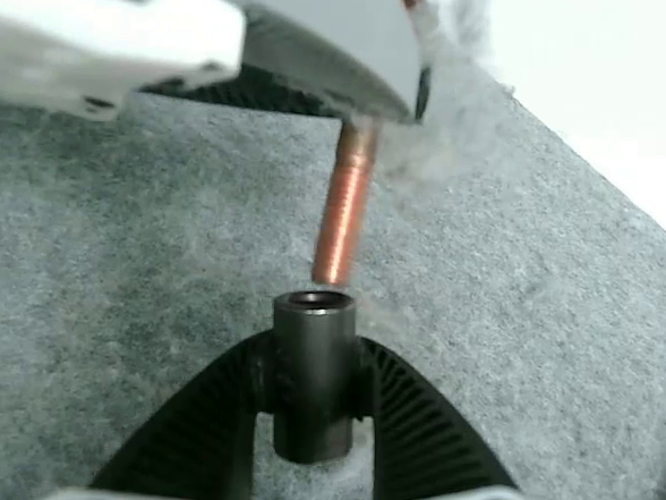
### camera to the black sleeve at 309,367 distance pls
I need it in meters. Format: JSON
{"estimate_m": 0.112}

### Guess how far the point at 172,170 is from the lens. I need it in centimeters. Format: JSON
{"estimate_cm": 25.0}

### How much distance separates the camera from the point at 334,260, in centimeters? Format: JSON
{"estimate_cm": 10.9}

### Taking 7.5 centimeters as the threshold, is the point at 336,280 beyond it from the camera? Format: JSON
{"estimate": true}

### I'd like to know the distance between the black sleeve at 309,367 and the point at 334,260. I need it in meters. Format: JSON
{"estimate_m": 0.024}

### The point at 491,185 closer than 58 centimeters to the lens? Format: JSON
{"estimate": true}

